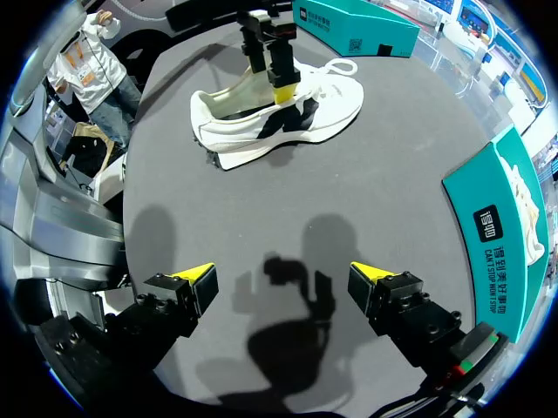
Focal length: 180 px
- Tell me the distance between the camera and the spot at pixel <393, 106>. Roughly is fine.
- Roughly 12 inches.
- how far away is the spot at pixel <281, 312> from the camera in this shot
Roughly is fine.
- The spot at pixel <281, 312> sits about 8 inches away.
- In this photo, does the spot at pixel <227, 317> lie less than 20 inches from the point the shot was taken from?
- yep
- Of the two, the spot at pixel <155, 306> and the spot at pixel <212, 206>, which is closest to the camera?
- It looks like the spot at pixel <155, 306> is nearer.
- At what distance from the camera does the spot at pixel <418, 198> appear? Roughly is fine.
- The spot at pixel <418, 198> sits about 10 inches away.
